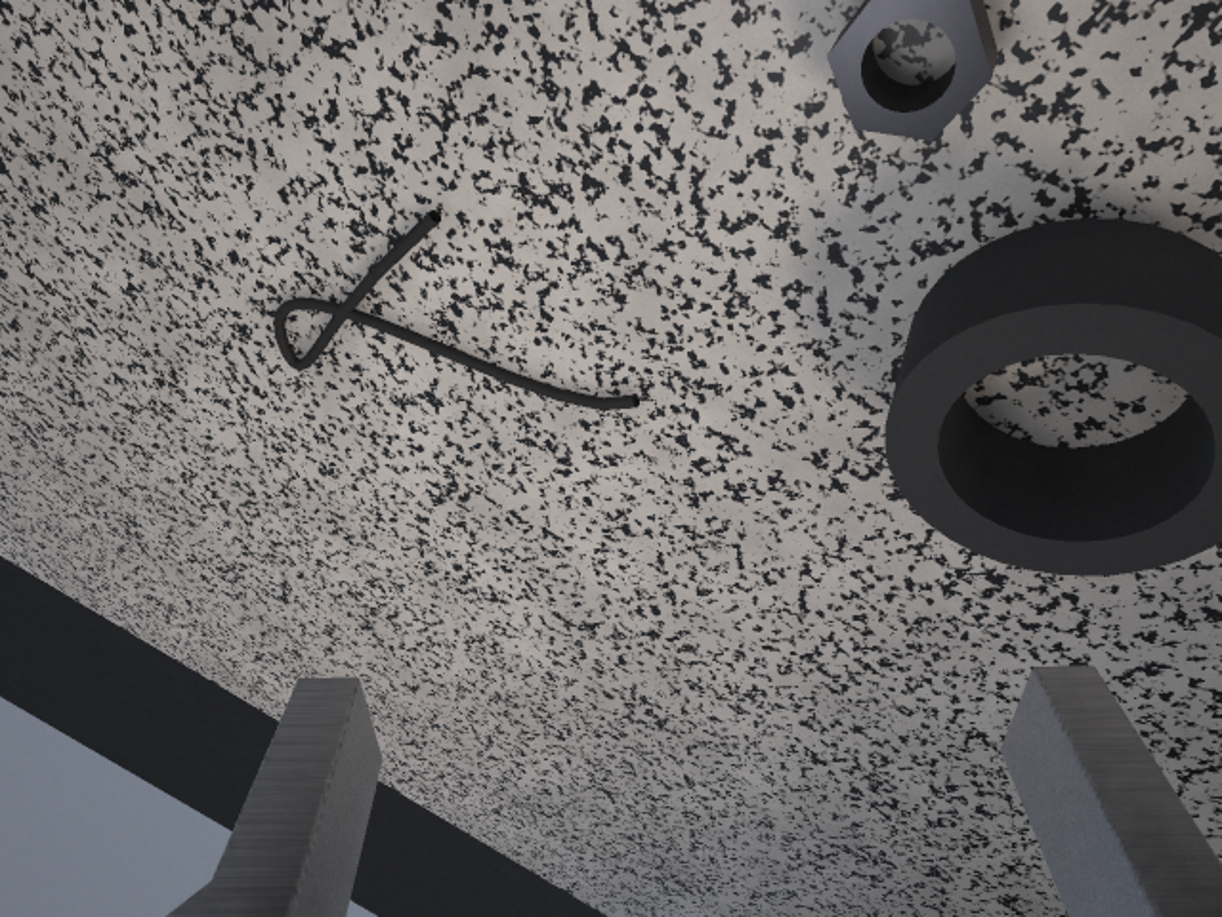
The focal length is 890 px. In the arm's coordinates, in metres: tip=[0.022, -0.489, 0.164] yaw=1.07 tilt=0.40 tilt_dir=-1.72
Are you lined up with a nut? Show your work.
Nut: at (911, 102)
Going straight down, the gripper lands at: (907, 113)
Error right in the picture ~ 0.001 m
Error up in the picture ~ 0.009 m
Picture right, in the arm's axes = (cos(yaw), sin(yaw)) = (cos(1.07), sin(1.07)) = (0.480, 0.877)
Picture up, in the arm's axes = (-sin(yaw), cos(yaw)) = (-0.877, 0.480)
Move = error right * picture right + error up * picture up = 0.001 * (0.480, 0.877) + 0.009 * (-0.877, 0.480) = (-0.007, 0.005) m
New position = tip + move = (0.022, -0.489) + (-0.007, 0.005) = (0.015, -0.484) m
Distance to move = sqrt((-0.007)**2 + 0.005**2) = 0.009 m
Lined up (within 0.02 m)? 0.009 < 0.02, so yes
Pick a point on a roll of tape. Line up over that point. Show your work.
Roll of tape: at (1066, 310)
Going straight down, the gripper lands at: (907, 113)
Error right in the picture ~ 0.055 m
Error up in the picture ~ -0.027 m
Picture right, in the arm's axes = (cos(yaw), sin(yaw)) = (cos(1.07), sin(1.07)) = (0.480, 0.877)
Picture up, in the arm's axes = (-sin(yaw), cos(yaw)) = (-0.877, 0.480)
Move = error right * picture right + error up * picture up = 0.055 * (0.480, 0.877) + (-0.027) * (-0.877, 0.480) = (0.050, 0.035) m
New position = tip + move = (0.022, -0.489) + (0.050, 0.035) = (0.072, -0.454) m
Distance to move = sqrt(0.050**2 + 0.035**2) = 0.061 m
Already lined up (within 0.02 m)? 0.061 >= 0.02, so no
